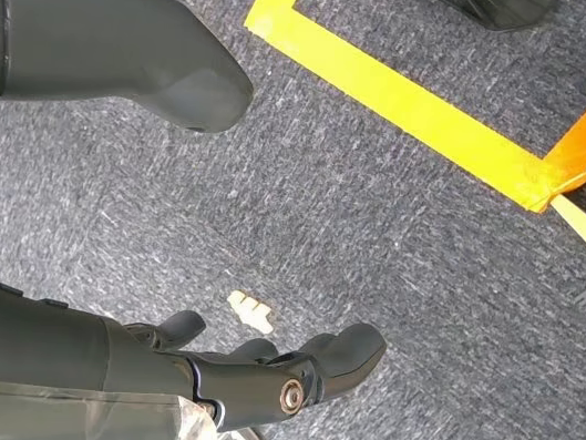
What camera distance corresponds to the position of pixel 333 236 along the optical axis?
0.759 meters

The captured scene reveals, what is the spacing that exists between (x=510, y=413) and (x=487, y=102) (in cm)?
43.4

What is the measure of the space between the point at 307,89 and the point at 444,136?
216mm

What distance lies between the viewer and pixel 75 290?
1.003 metres

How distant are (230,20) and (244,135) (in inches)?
7.40

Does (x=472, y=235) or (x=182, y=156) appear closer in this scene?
(x=472, y=235)

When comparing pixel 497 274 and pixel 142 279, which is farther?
pixel 142 279

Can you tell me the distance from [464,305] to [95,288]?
2.361 ft

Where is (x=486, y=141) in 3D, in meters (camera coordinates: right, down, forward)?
(0.257, -0.105, 0.659)

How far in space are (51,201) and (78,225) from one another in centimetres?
9.0

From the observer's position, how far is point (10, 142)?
3.357 feet

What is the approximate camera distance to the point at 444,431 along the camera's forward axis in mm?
732

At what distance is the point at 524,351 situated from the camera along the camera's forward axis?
0.676 m

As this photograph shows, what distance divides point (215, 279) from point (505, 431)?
0.509m

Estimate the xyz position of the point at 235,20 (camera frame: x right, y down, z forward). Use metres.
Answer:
(-0.095, -0.325, 0.772)

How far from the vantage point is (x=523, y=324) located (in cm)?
67.3

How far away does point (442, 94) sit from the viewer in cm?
67.3

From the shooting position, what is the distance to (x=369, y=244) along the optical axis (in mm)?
740

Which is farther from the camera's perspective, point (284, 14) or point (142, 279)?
point (142, 279)

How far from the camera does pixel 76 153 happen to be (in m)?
0.947

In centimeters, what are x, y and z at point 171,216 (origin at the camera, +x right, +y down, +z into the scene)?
(-22.9, -0.6, 87.7)
